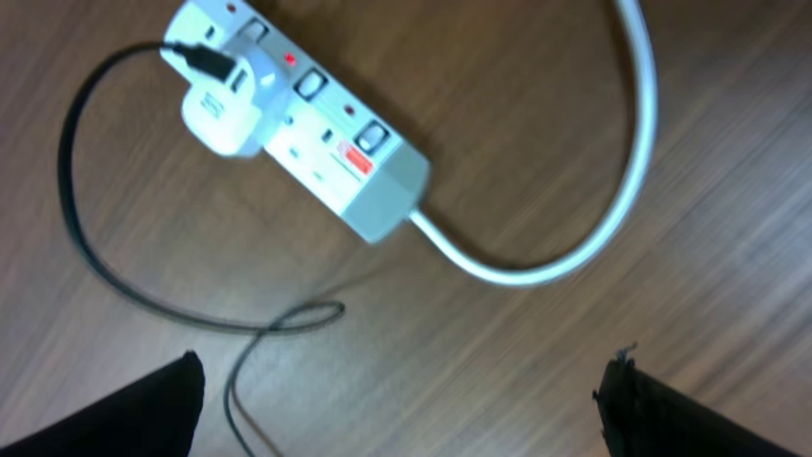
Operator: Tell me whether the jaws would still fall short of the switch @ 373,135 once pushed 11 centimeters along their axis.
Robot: yes
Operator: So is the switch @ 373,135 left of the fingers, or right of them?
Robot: left
